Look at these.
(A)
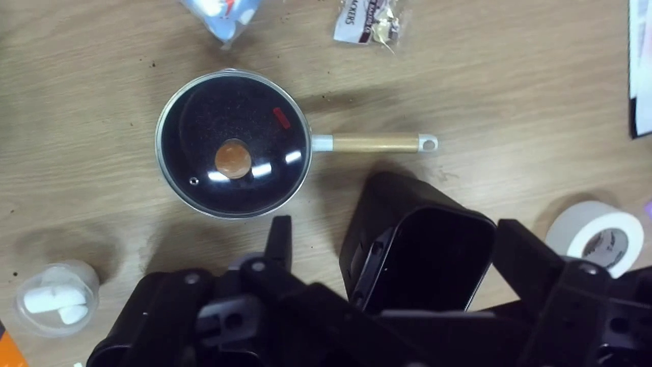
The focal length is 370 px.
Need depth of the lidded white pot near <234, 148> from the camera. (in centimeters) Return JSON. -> {"value_cm": 36}
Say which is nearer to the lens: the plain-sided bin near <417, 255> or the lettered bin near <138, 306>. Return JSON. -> {"value": "lettered bin"}
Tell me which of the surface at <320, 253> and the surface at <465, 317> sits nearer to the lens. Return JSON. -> {"value": "surface at <465, 317>"}
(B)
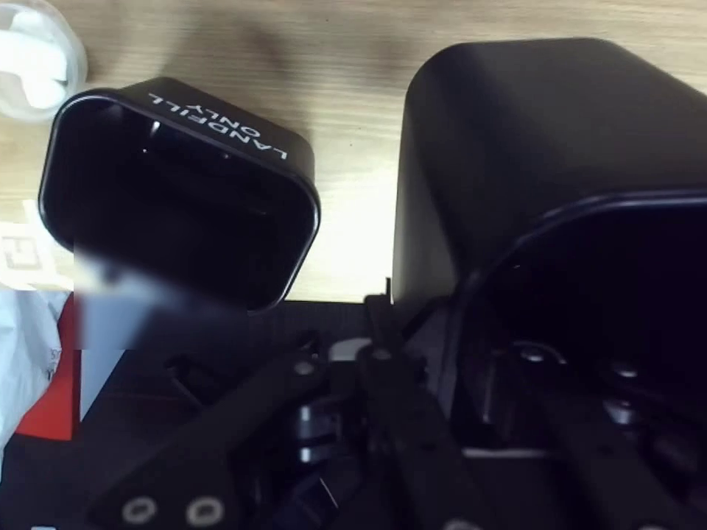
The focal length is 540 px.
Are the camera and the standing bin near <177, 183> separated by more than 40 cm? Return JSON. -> {"value": true}
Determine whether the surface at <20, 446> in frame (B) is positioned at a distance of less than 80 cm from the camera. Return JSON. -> {"value": false}
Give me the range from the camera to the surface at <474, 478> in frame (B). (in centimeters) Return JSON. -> {"value_cm": 8}
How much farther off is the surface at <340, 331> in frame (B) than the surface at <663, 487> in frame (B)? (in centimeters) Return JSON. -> {"value_cm": 143}
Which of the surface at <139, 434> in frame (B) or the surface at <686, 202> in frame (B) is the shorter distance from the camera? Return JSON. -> {"value": "surface at <686, 202> in frame (B)"}
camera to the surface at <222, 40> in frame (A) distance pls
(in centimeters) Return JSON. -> {"value_cm": 42}
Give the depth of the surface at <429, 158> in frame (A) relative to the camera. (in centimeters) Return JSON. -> {"value_cm": 55}
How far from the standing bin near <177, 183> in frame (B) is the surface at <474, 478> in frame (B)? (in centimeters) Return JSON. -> {"value_cm": 50}
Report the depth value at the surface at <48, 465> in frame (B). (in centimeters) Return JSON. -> {"value_cm": 171}
